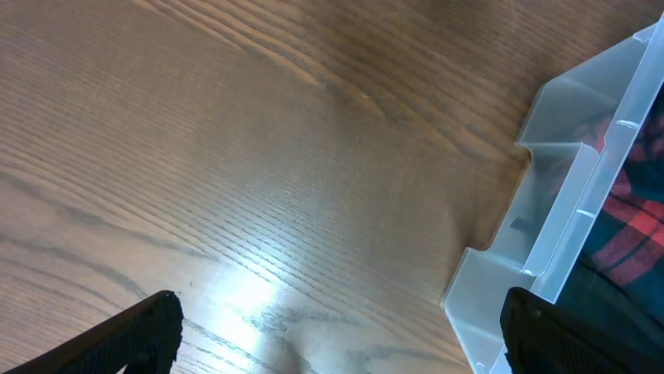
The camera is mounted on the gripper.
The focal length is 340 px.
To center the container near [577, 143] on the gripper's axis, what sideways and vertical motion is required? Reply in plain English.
Slide 6.1 inches to the right and 0.1 inches up.

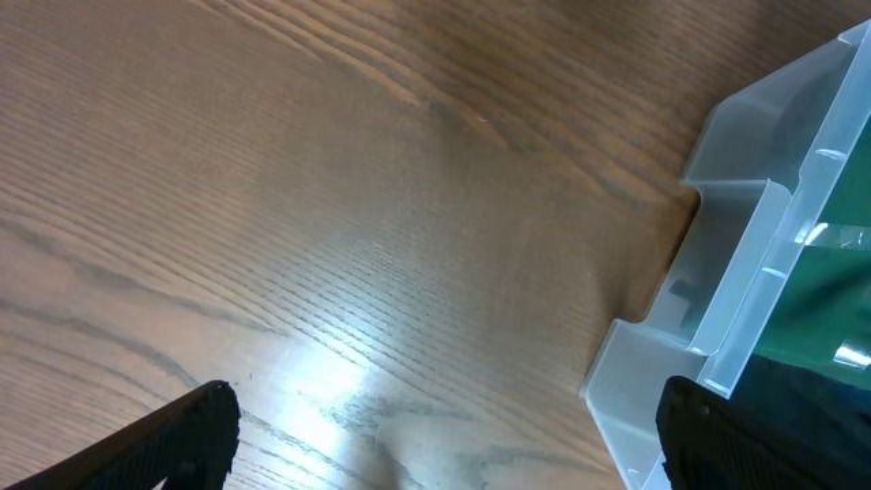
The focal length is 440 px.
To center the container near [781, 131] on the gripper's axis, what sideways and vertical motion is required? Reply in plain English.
Slide 7.2 inches to the right and 1.0 inches up.

